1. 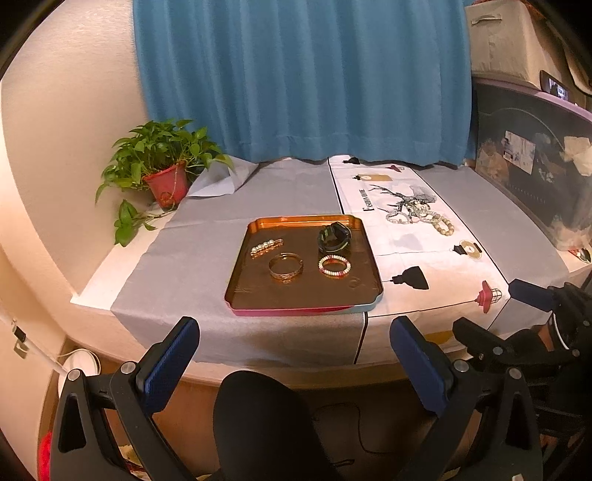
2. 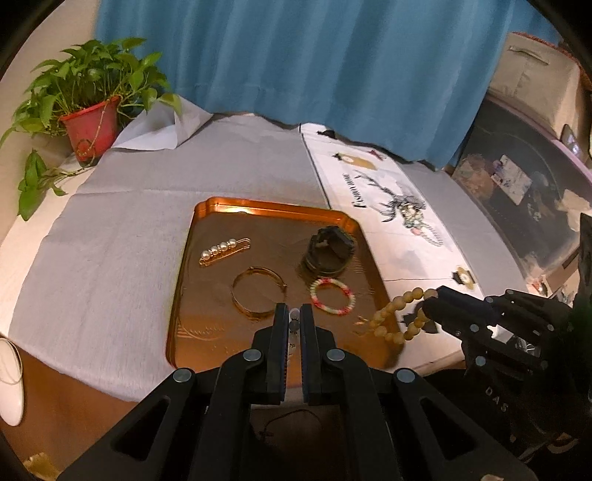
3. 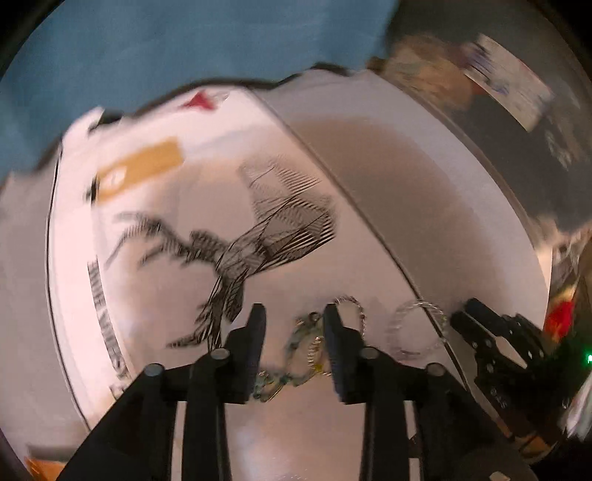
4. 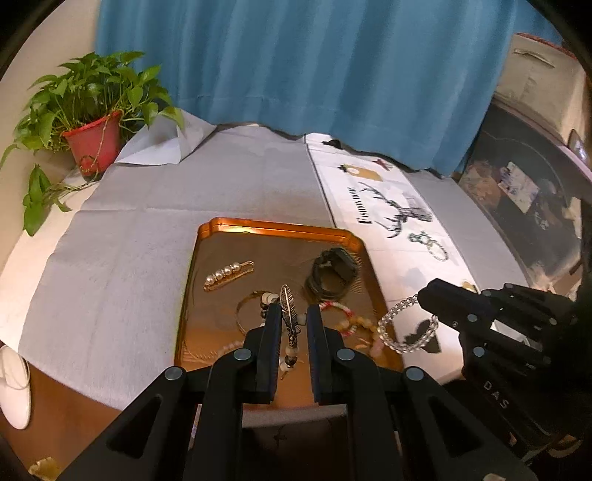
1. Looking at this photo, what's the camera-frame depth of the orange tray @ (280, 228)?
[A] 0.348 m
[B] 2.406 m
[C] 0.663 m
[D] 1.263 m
[A]
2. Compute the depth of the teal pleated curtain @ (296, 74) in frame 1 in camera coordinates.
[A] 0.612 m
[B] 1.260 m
[A]
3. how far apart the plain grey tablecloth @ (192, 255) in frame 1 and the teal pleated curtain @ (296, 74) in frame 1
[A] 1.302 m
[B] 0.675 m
[B]
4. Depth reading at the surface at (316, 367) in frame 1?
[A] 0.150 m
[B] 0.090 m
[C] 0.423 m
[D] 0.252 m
[C]
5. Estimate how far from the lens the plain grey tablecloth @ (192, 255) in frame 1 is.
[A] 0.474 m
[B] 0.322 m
[A]
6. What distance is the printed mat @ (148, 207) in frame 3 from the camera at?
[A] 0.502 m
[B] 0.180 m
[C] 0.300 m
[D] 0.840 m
[B]
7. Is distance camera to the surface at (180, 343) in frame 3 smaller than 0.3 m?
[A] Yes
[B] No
[A]
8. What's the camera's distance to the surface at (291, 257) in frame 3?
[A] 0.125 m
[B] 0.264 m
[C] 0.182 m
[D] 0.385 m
[C]
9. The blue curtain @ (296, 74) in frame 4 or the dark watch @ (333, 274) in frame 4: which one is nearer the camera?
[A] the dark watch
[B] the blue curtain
[A]
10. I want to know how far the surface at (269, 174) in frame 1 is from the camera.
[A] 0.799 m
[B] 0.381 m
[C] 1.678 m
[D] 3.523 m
[A]
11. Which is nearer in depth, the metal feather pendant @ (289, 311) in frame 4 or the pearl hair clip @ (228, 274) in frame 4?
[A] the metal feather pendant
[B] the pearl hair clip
[A]
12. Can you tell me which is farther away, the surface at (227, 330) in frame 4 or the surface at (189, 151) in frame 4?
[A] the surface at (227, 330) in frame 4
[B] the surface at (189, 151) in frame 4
[B]
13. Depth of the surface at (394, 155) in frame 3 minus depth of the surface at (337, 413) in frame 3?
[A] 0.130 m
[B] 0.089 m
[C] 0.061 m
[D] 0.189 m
[A]
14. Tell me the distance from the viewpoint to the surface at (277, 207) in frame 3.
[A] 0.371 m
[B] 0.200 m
[B]
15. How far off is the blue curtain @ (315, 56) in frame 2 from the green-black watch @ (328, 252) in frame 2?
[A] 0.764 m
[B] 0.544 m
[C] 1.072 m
[B]
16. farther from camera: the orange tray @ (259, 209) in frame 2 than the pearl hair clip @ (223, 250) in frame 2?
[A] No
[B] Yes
[B]
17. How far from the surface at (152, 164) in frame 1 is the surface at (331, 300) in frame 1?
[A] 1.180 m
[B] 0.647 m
[B]
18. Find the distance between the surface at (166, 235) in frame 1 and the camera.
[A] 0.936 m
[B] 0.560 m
[B]
